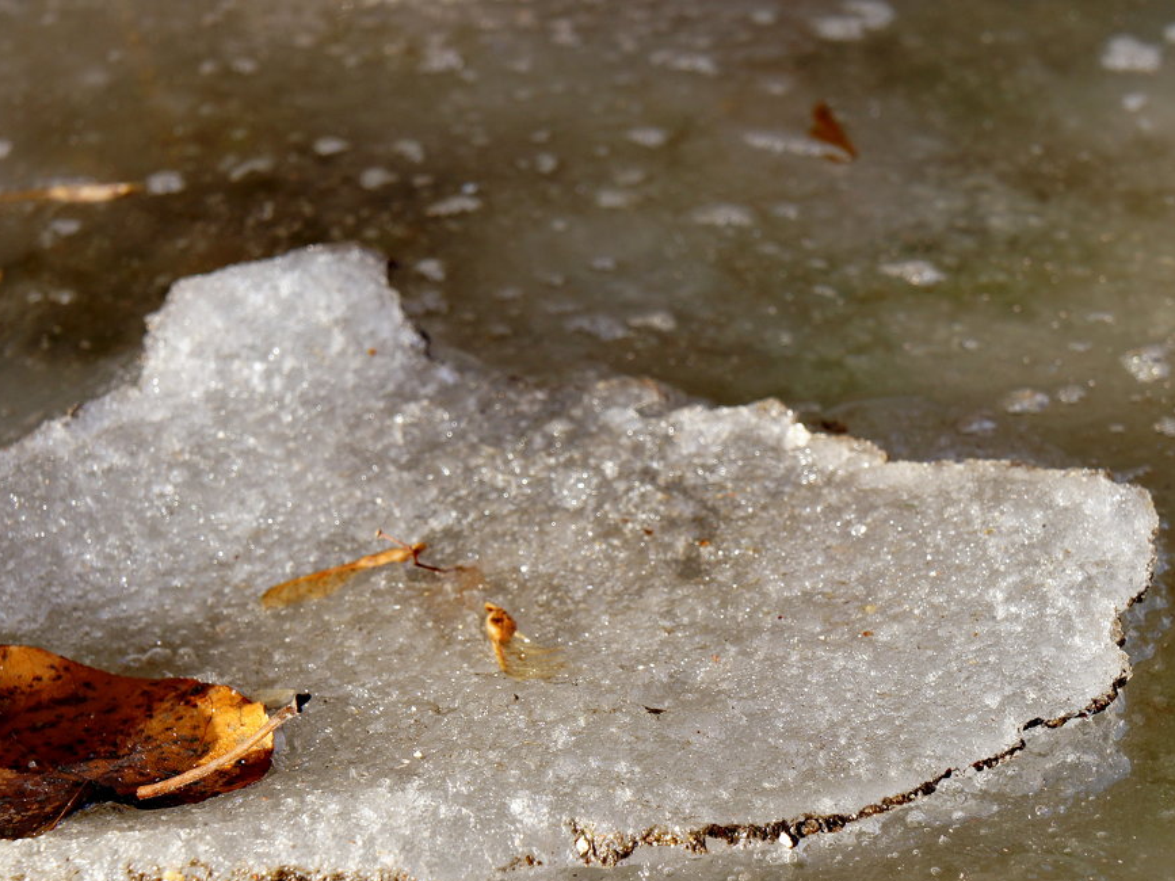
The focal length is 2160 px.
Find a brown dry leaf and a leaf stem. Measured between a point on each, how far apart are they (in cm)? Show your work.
Brown dry leaf: at (44, 738), depth ≈ 32.9 cm
Leaf stem: at (218, 759), depth ≈ 32.4 cm
Gap across the image ≈ 2.7 cm
Depth gap = 32.9 − 32.4 = 0.5 cm
Distance = √(gap across the image² + depth gap²) = √(2.7² + 0.5²) = 2.7 cm
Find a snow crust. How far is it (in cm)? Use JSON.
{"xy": [412, 725], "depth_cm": 33.1}
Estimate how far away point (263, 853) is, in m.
0.313
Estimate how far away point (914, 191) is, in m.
0.440
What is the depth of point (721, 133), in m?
0.464
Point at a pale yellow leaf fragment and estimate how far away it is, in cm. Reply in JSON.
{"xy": [48, 197], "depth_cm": 45.8}
